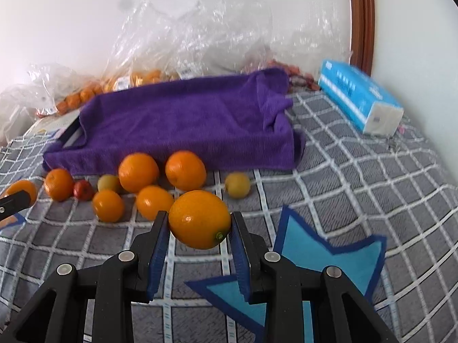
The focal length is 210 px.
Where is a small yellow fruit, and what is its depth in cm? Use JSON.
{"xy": [237, 182], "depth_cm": 18.7}
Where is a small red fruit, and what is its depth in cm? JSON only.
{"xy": [83, 191], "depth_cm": 20.9}
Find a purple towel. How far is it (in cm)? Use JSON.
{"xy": [232, 120], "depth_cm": 27.5}
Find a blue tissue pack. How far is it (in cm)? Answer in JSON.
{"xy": [375, 111], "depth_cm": 20.1}
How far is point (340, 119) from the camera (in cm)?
24.8
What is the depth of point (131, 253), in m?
0.08
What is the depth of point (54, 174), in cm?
21.3
